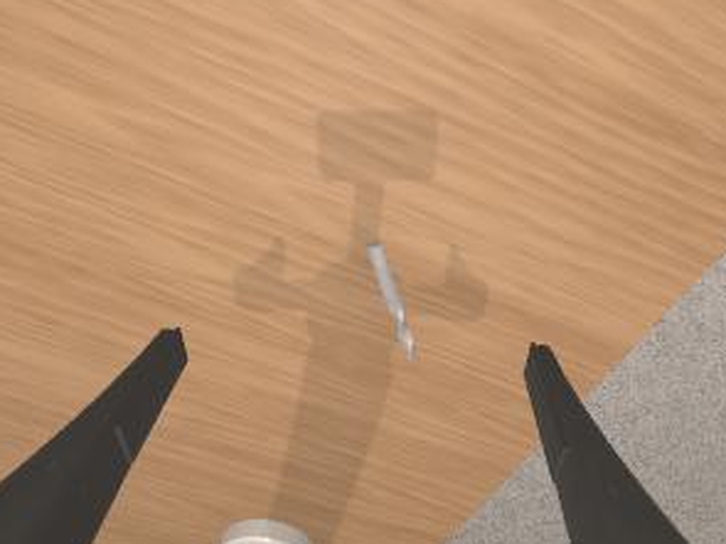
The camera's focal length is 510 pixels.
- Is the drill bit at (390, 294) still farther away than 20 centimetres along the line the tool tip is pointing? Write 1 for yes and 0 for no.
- 0
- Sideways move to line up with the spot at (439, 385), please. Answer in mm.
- right 41 millimetres
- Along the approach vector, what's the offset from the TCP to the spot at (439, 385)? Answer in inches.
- ~6.5 inches
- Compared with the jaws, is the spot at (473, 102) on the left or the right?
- right
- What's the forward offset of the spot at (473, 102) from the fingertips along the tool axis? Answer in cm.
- ~16.2 centimetres
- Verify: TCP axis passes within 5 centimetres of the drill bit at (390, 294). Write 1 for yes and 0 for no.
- 0
